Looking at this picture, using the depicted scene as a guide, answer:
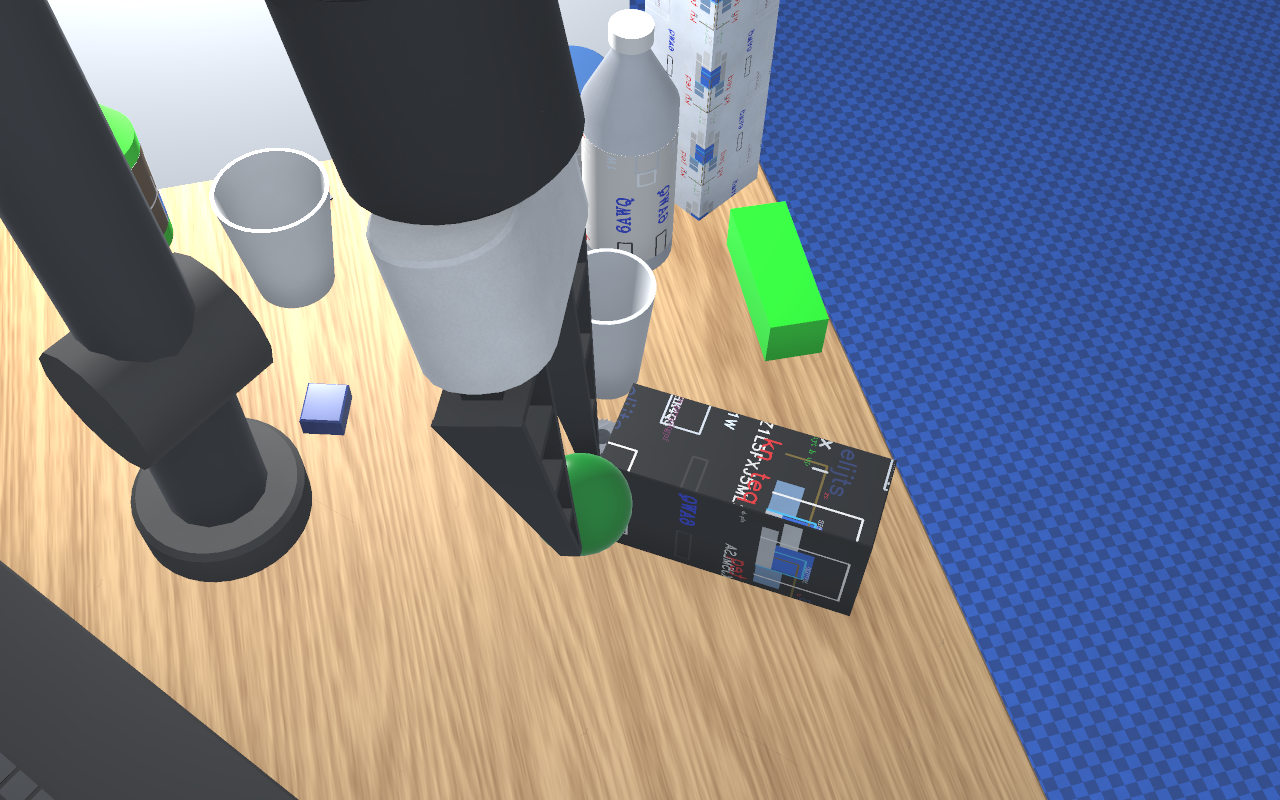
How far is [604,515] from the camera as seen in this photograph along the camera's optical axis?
49.1 cm

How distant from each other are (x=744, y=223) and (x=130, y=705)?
537 millimetres

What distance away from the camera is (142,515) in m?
0.838

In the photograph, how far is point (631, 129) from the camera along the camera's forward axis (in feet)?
2.908

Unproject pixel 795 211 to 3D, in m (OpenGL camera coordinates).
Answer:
(0.278, 0.337, -2.343)

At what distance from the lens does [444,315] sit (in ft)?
1.184

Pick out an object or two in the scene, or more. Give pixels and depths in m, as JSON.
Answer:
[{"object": "block", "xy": [325, 409], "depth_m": 0.909}, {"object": "bottle", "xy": [630, 144], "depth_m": 0.896}]

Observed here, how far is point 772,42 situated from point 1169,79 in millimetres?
1900

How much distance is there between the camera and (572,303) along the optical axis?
450 mm

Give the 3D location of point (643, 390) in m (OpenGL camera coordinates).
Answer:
(0.002, 0.006, -0.832)

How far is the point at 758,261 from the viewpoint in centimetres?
96.6

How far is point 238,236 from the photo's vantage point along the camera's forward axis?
90.8 cm

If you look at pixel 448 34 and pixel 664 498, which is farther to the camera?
pixel 664 498

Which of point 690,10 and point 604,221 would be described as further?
point 604,221

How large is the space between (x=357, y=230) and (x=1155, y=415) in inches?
59.26

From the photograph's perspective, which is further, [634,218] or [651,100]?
[634,218]

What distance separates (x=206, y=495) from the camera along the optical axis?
0.806 meters

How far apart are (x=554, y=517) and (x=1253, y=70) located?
8.398ft
